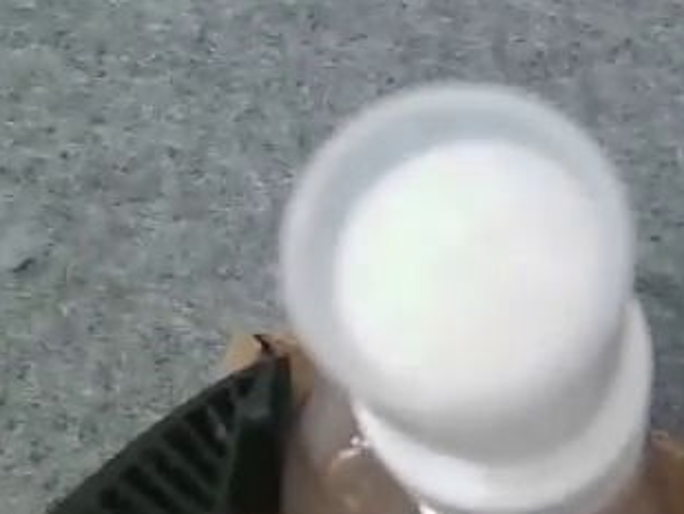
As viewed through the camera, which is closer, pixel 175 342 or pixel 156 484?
pixel 156 484

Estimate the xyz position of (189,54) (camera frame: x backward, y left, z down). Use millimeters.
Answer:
(-304, 46, -62)

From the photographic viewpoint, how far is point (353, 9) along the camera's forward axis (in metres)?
0.32

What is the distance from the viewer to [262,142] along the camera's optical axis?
29.4cm

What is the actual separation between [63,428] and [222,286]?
5.4 centimetres

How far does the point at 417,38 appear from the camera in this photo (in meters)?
0.31

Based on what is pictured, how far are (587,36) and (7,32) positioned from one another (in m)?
0.18

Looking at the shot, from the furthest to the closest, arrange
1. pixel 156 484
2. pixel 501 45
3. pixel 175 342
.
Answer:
pixel 501 45, pixel 175 342, pixel 156 484

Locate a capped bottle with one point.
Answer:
(463, 304)

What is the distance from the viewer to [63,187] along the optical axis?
0.29 m

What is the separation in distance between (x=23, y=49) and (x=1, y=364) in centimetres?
10.1

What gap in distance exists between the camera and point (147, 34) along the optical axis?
30.8 centimetres

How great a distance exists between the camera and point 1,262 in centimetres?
27.9

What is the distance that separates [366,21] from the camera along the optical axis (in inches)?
12.34

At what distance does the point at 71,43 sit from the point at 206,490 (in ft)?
0.77

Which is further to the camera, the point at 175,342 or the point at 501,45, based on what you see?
the point at 501,45

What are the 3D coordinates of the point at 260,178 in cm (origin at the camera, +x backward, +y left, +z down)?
(-29.1, 2.4, -2.3)

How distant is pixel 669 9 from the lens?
32.0 centimetres
